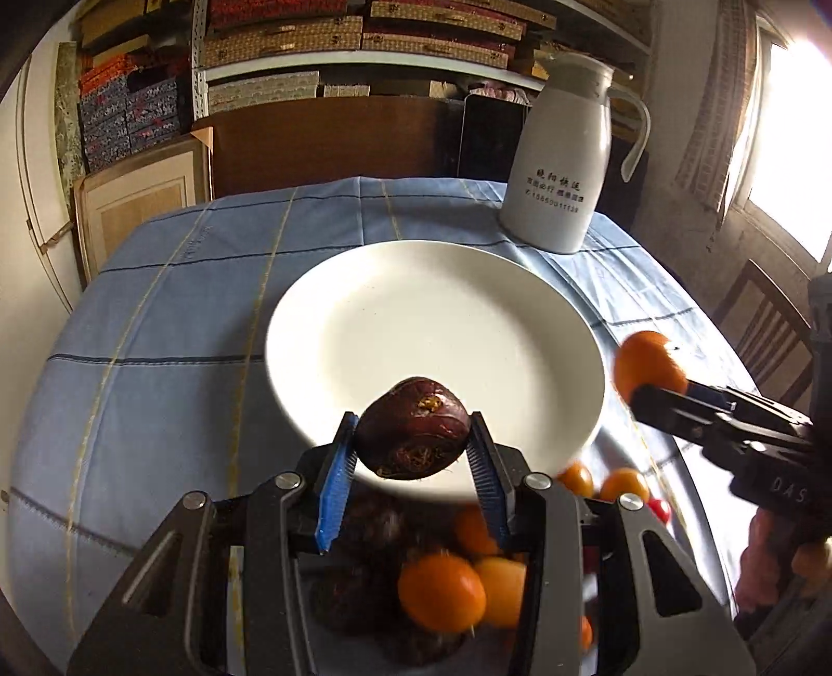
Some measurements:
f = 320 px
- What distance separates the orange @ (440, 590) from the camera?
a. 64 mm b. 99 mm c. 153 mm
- b
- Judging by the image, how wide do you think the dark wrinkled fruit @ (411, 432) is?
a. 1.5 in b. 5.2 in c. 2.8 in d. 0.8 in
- a
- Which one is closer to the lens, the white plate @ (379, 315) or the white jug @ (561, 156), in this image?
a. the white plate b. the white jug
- a
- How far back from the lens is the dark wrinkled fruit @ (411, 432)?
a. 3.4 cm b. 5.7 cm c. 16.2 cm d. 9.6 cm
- d
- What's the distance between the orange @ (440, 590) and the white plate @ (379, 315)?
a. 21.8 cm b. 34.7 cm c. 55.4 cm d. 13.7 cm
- a
